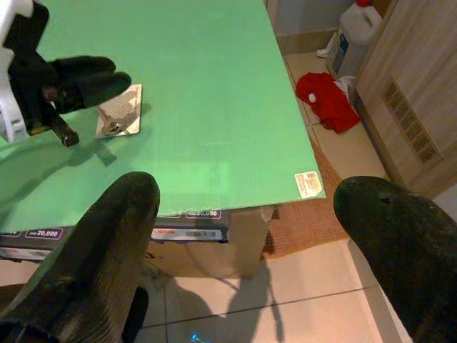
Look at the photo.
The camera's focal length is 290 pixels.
**I want to know how far the white tag at [310, 187] is from the camera.
a. 25 inches
b. 12 inches
c. 53 inches**
b.

**how long the red cloth at [337, 116] in real life
a. 10 inches
b. 5 inches
c. 18 inches
d. 3 inches**
a.

**Compute the depth of the red cloth at [337, 116] in camera coordinates.
a. 145 inches
b. 75 inches
c. 281 inches
d. 38 inches**
d.

**Can you tell whether the red cloth at [337, 116] is broader than 1.9 inches?
a. No
b. Yes**
b.

